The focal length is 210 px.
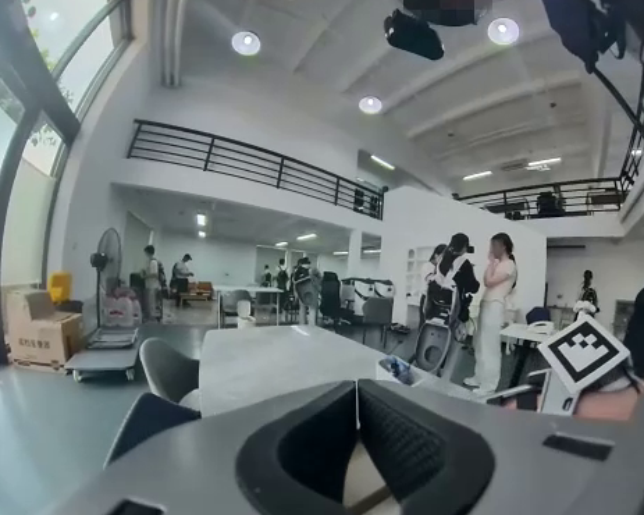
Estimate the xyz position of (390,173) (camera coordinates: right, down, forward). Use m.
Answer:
(2.468, -3.171, 7.238)

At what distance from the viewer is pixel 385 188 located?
613.1cm

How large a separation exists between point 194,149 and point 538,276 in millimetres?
6543

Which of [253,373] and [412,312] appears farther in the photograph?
[412,312]

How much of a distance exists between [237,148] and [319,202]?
6.955 ft

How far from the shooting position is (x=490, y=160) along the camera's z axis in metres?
5.815

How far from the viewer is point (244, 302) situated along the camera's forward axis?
2.847 m

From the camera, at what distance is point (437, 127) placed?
5.196m

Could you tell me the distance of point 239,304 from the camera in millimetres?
2826

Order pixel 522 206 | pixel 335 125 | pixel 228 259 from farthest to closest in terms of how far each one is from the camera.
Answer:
1. pixel 228 259
2. pixel 335 125
3. pixel 522 206

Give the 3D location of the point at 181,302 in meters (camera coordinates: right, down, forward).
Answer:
(-4.551, 1.384, 6.100)

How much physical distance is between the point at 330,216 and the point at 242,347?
14.219 feet

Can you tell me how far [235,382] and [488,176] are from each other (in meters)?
9.531

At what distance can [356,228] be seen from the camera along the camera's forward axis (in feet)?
17.346

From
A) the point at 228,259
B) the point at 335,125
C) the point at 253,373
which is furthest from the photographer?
the point at 228,259

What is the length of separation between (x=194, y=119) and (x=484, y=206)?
7.134 meters

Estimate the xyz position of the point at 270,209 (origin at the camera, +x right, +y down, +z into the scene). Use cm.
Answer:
(-106.6, -99.1, 427.1)

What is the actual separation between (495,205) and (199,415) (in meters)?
6.388

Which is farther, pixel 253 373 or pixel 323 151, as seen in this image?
pixel 323 151

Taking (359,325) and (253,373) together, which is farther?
(359,325)

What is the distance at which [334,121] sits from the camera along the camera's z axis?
5122 mm

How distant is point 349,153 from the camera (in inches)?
213.23

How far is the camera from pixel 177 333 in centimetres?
359.2
